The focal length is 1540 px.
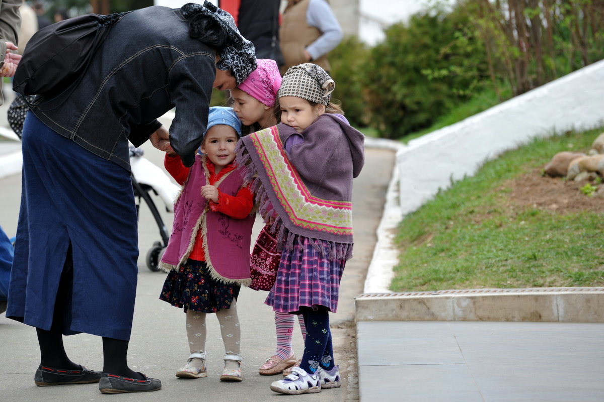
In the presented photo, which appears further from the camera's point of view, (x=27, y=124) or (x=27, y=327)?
(x=27, y=327)

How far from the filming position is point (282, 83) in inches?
273

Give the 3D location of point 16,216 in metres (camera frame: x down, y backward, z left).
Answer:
(0.16, -15.81, 2.94)

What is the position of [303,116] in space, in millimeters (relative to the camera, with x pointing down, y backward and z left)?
(-376, -6852, -8)

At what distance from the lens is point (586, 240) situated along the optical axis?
1033 centimetres

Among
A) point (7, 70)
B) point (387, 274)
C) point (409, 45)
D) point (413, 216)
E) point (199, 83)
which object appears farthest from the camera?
point (409, 45)

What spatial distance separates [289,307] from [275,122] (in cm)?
105

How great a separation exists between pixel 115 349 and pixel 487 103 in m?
14.6

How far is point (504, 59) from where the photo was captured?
19234 mm

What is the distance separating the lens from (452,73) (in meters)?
25.9

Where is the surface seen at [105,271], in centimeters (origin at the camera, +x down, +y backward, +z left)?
(30, -659, 84)

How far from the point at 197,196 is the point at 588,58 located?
442 inches

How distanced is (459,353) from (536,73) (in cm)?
1140

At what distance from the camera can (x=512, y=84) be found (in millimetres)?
18797

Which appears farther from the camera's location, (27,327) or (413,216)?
(413,216)

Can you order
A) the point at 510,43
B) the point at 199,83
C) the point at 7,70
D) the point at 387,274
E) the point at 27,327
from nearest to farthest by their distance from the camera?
the point at 199,83, the point at 7,70, the point at 27,327, the point at 387,274, the point at 510,43

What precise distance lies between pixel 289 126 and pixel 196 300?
927 millimetres

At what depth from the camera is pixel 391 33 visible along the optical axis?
96.8 feet

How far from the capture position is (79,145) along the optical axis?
6.48 meters

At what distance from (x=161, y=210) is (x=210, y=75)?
1044 cm

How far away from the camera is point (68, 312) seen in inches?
264

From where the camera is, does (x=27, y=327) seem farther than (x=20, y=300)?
Yes

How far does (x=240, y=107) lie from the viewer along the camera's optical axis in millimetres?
7160
